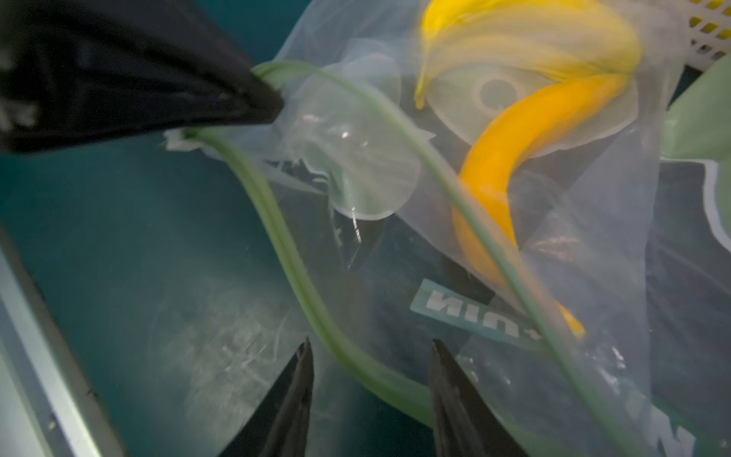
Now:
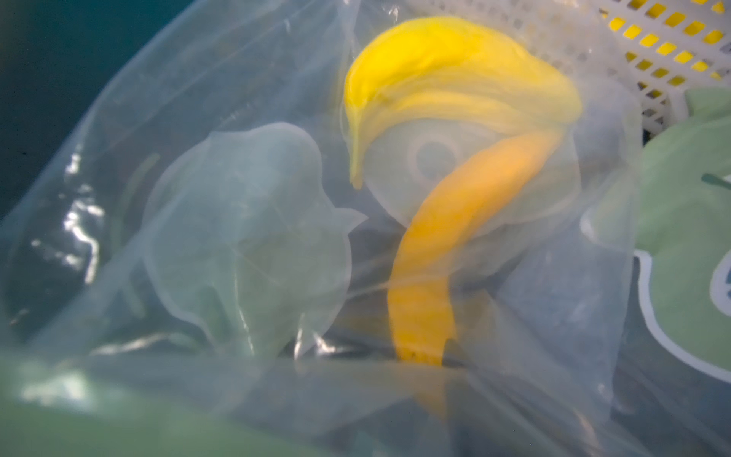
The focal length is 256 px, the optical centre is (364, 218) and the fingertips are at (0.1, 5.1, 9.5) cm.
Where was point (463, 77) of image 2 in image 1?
[526, 18]
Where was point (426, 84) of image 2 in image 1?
[492, 25]
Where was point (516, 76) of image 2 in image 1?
[578, 17]
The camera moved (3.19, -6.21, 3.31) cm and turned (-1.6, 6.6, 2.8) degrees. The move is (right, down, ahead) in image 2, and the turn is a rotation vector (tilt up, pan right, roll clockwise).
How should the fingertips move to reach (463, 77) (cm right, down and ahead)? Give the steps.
Match in image 1: (526, 18)
Lens distortion: small, but non-square pixels can throw off triangulation
Depth: about 16.9 cm
Right of the camera: about 6.5 cm
Down from the camera: about -8.7 cm
From the fingertips = (right, down, depth) - fingertips = (6.5, -8.7, 16.9) - (0.1, 5.1, 9.5) = (6.4, -13.8, 7.4) cm
Between the fingers? no
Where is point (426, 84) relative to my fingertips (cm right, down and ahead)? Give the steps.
Match in image 1: (492, 25)
Lens distortion: small, but non-square pixels can throw off triangulation
Depth: about 16.8 cm
Right of the camera: about 4.1 cm
Down from the camera: about -8.2 cm
From the fingertips = (right, down, depth) - fingertips = (4.1, -8.2, 16.8) - (0.1, 5.1, 9.5) = (4.0, -13.3, 7.3) cm
Between the fingers? no
